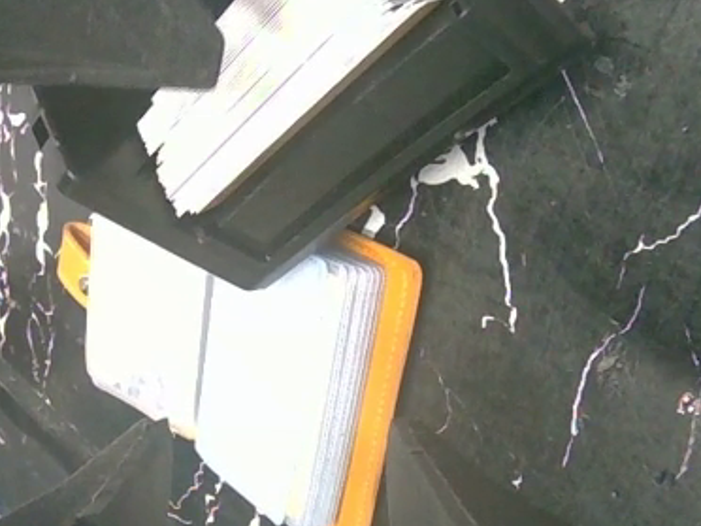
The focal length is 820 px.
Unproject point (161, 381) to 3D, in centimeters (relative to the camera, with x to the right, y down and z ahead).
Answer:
(-7.3, 4.6, 30.8)

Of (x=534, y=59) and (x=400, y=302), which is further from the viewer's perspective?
(x=400, y=302)

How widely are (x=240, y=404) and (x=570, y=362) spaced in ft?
0.377

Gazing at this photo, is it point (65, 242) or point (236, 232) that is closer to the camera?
point (236, 232)

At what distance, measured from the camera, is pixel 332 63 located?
185 millimetres

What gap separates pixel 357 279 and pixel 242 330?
55mm

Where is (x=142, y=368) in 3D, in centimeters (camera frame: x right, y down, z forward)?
(-8.2, 4.1, 31.3)

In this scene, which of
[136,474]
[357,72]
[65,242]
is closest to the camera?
[136,474]

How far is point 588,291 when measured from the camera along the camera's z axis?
212 mm

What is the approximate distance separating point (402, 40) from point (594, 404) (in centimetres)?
10.5

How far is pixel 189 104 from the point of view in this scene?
211mm

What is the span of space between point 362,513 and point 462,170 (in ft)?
0.372

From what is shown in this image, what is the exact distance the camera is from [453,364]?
9.45 inches

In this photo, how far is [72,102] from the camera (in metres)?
0.221

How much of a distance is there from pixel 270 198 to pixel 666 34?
0.332 feet

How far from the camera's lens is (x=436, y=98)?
194 millimetres

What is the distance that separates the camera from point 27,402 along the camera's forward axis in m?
0.406

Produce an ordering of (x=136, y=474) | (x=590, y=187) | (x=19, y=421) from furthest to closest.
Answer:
(x=19, y=421), (x=590, y=187), (x=136, y=474)

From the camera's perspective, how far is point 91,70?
15.8 centimetres

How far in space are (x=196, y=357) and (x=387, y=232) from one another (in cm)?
9.2

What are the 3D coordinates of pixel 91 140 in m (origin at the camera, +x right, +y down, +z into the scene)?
(-0.071, -0.033, 0.223)

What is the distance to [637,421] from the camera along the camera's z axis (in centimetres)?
20.8
